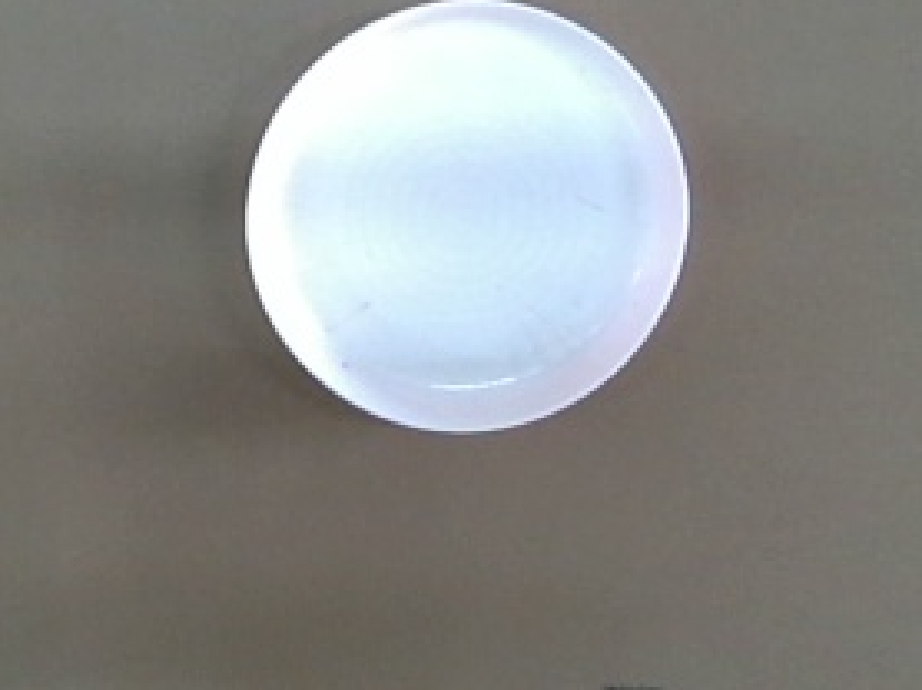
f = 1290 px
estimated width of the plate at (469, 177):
18.6 centimetres
